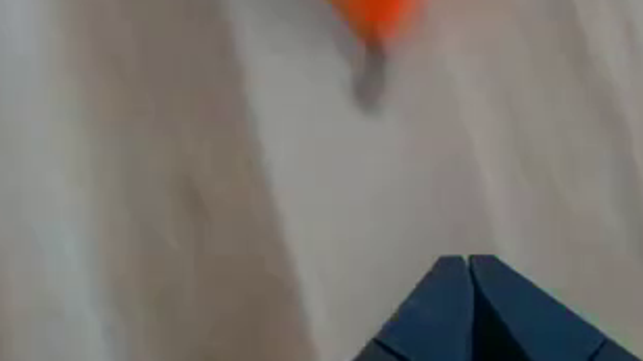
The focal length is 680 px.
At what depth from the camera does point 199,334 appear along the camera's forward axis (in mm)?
157

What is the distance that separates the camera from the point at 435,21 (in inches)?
5.76

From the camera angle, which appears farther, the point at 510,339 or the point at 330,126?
the point at 330,126

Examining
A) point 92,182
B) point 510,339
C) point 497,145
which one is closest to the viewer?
point 510,339

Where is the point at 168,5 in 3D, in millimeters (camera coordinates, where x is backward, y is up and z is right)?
(-161, 41, -35)

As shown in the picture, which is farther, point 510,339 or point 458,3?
point 458,3

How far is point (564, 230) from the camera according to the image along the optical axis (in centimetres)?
13.9

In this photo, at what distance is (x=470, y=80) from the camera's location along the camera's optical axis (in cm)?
14.4

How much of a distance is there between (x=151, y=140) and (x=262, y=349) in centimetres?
5.4

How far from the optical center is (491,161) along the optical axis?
143 millimetres

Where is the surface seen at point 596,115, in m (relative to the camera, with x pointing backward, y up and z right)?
(-0.138, 0.014, 0.059)

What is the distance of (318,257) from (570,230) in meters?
0.06

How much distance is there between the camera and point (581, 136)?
0.14 m

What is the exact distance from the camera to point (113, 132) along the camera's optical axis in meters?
0.16

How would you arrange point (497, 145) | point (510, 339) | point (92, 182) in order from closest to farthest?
point (510, 339)
point (497, 145)
point (92, 182)

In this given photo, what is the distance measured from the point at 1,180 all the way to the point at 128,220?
0.03 metres

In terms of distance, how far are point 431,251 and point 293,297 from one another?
0.105 feet

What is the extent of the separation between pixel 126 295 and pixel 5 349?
0.106ft

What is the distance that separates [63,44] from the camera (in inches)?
6.55

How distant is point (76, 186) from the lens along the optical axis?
16.5 cm

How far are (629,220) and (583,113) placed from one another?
0.03 metres

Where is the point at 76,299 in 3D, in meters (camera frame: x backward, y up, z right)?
(-0.164, -0.027, -0.055)
